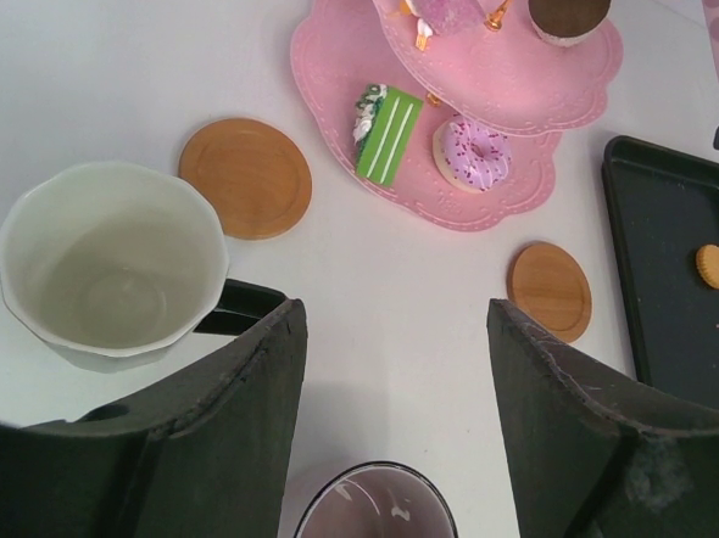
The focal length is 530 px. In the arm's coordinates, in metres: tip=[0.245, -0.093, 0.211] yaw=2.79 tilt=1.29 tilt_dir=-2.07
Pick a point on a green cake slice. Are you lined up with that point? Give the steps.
Green cake slice: at (383, 145)
Going straight down, the gripper lands at: (249, 388)
Error right in the image ≈ 0.073 m
Error up in the image ≈ 0.174 m
Image right, in the arm's axes = (cos(yaw), sin(yaw)) = (cos(2.79), sin(2.79)) = (-0.939, 0.344)
Image up, in the arm's axes = (-sin(yaw), cos(yaw)) = (-0.344, -0.939)
Move = error right · image right + error up · image up = 0.073 · (-0.939, 0.344) + 0.174 · (-0.344, -0.939) = (-0.128, -0.138) m
New position = tip + move = (0.245, -0.093) + (-0.128, -0.138) = (0.117, -0.231) m
Length of the move = √((-0.128)² + (-0.138)²) = 0.188 m
Lined up (within 0.02 m)? 0.188 ≥ 0.02, so no
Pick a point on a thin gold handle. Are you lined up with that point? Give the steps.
Thin gold handle: at (495, 21)
Going straight down, the gripper lands at: (249, 388)
Error right in the image ≈ 0.123 m
Error up in the image ≈ 0.245 m
Image right, in the arm's axes = (cos(yaw), sin(yaw)) = (cos(2.79), sin(2.79)) = (-0.939, 0.344)
Image up, in the arm's axes = (-sin(yaw), cos(yaw)) = (-0.344, -0.939)
Move = error right · image right + error up · image up = 0.123 · (-0.939, 0.344) + 0.245 · (-0.344, -0.939) = (-0.200, -0.188) m
New position = tip + move = (0.245, -0.093) + (-0.200, -0.188) = (0.045, -0.281) m
Length of the move = √((-0.200)² + (-0.188)²) = 0.274 m
Lined up (within 0.02 m)? 0.274 ≥ 0.02, so no
